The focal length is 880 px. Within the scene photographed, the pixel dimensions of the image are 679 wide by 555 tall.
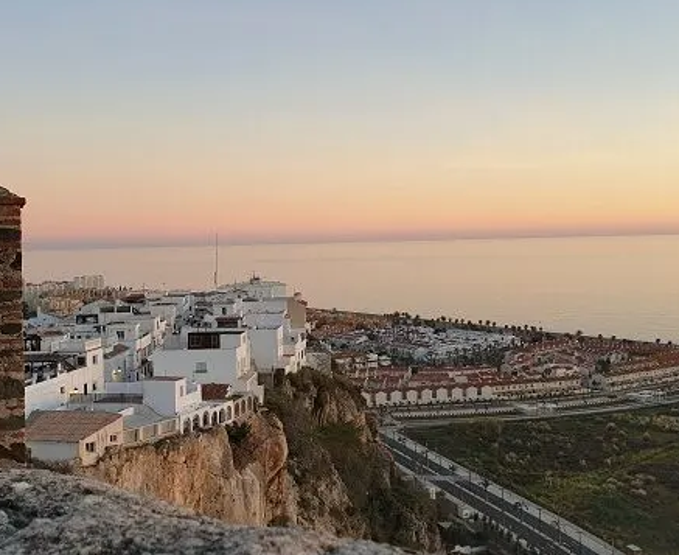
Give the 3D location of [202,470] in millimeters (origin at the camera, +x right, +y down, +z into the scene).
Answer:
(-3132, 4407, 20271)

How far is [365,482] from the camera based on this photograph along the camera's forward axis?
27.2 m

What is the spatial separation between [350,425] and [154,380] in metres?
9.45

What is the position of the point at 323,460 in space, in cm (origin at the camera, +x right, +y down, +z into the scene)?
(-47, 553, 2673)

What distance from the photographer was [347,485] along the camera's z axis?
87.7 feet

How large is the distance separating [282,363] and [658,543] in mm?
14275

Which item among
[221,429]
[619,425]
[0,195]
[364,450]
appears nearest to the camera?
[0,195]

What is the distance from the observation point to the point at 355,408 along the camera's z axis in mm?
32966

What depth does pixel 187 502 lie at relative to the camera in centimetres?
1918

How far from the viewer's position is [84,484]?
247 cm

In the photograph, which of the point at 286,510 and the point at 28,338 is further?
the point at 28,338

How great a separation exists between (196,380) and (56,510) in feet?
83.6

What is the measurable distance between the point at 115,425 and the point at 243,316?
69.9ft

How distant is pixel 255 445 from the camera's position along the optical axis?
898 inches

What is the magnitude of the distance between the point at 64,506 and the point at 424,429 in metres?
42.5

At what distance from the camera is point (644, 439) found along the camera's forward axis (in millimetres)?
40049

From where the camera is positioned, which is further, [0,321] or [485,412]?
[485,412]

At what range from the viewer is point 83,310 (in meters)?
46.2

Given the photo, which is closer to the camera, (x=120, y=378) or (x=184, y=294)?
(x=120, y=378)

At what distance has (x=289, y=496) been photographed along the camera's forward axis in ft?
77.6

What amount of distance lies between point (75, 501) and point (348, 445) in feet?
89.5

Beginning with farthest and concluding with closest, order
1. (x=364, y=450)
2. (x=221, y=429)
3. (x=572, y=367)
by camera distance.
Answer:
(x=572, y=367) → (x=364, y=450) → (x=221, y=429)

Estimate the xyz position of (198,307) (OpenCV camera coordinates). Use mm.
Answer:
(-8145, 1698, 50674)
